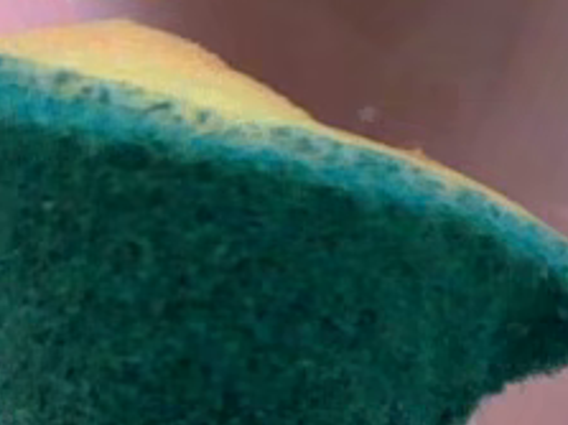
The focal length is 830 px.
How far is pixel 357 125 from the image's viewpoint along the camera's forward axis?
0.463ft

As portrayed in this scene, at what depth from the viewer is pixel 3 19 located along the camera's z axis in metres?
0.136

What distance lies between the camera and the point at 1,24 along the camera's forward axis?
0.137 m

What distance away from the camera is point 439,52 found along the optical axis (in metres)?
0.137

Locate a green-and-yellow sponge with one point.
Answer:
(233, 344)

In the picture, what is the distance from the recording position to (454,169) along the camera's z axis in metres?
0.143

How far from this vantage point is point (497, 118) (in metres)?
0.140

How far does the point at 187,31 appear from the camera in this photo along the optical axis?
137 millimetres
